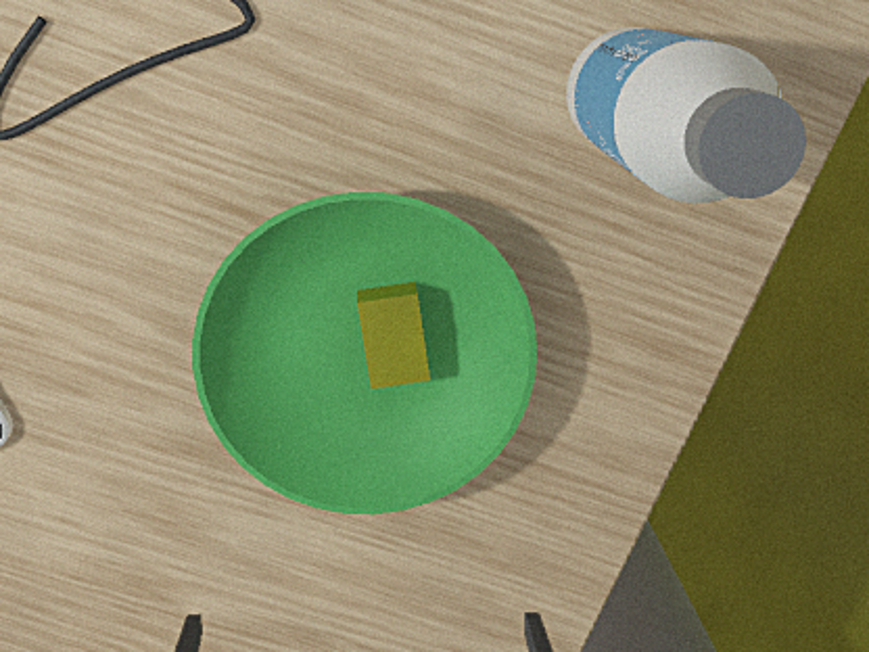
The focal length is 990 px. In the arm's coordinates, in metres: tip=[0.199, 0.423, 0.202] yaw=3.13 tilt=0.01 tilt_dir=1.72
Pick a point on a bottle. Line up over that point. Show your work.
Bottle: at (686, 115)
Spot straight below the gripper: (361, 216)
Offset right in the image ≈ 0.095 m
Offset up in the image ≈ 0.054 m
Image right, in the arm's axes = (cos(yaw), sin(yaw)) = (cos(3.13), sin(3.13)) = (-1.000, 0.012)
Image up, in the arm's axes = (-sin(yaw), cos(yaw)) = (-0.012, -1.000)
Move = offset right · image right + offset up · image up = 0.095 · (-1.000, 0.012) + 0.054 · (-0.012, -1.000) = (-0.096, -0.053) m
Target = tip + move = (0.199, 0.423) + (-0.096, -0.053) = (0.103, 0.370) m
Distance to move = √((-0.096)² + (-0.053)²) = 0.110 m
Lined up to begin with (within 0.02 m)? 0.110 ≥ 0.02, so no
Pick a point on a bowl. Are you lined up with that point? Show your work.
Bowl: at (314, 362)
Spot straight below the gripper: (361, 216)
Offset right in the image ≈ -0.021 m
Offset up in the image ≈ -0.067 m
Image right, in the arm's axes = (cos(yaw), sin(yaw)) = (cos(3.13), sin(3.13)) = (-1.000, 0.012)
Image up, in the arm's axes = (-sin(yaw), cos(yaw)) = (-0.012, -1.000)
Move = offset right · image right + offset up · image up = -0.021 · (-1.000, 0.012) + (-0.067) · (-0.012, -1.000) = (0.022, 0.067) m
Target = tip + move = (0.199, 0.423) + (0.022, 0.067) = (0.221, 0.490) m
Distance to move = √(0.022² + 0.067²) = 0.071 m
Lined up (within 0.02 m)? 0.071 ≥ 0.02, so no
